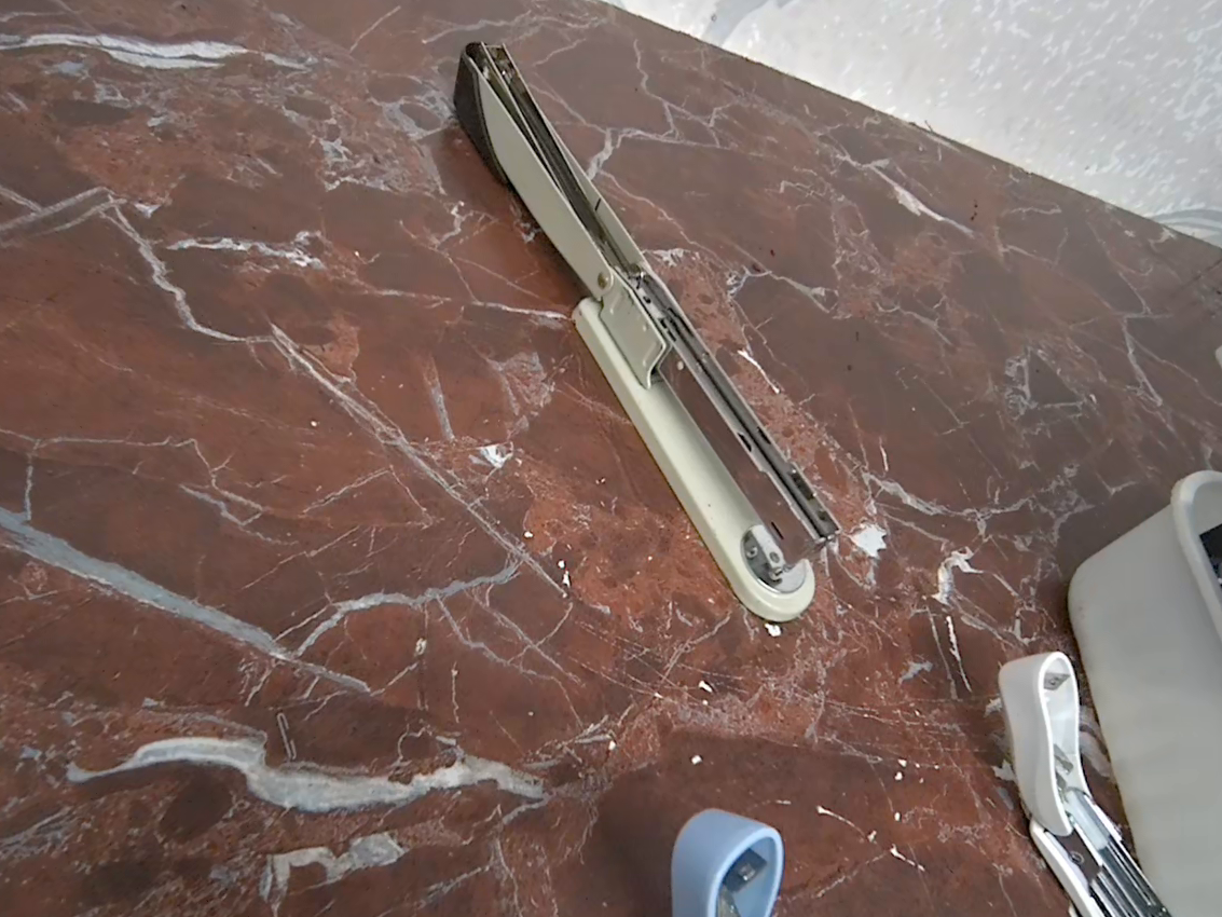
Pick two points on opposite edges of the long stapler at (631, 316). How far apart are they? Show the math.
Real size ≈ 28.3 cm
Edge pixels: (463, 51), (810, 597)
Apparent size = √((810 − 463)² + (597 − 51)²) = 647 px
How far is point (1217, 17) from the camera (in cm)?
54.5
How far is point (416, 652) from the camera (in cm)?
22.8
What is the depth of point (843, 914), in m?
0.235
